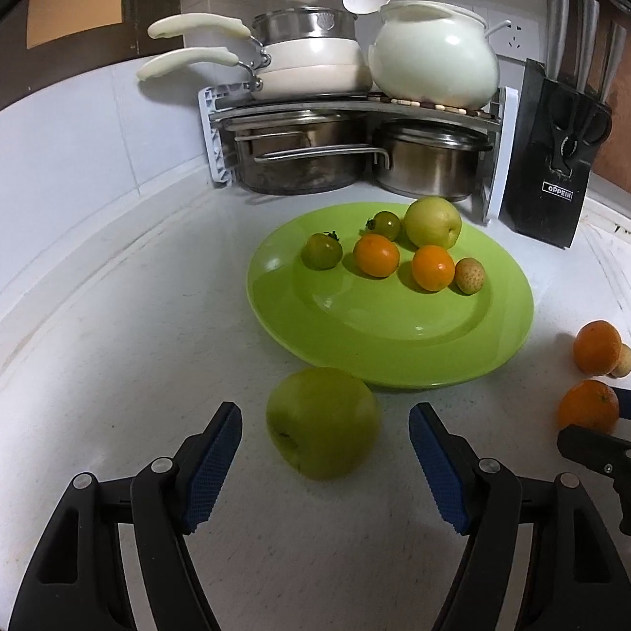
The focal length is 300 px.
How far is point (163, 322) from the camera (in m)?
0.21
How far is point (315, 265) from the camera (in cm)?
23.3
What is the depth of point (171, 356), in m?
0.19
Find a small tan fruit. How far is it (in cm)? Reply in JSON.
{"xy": [470, 272], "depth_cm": 19.9}
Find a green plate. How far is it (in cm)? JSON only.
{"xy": [386, 331], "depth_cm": 18.9}
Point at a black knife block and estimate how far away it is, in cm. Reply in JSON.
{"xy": [542, 195], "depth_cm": 25.3}
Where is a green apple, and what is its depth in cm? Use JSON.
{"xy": [322, 412], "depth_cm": 10.9}
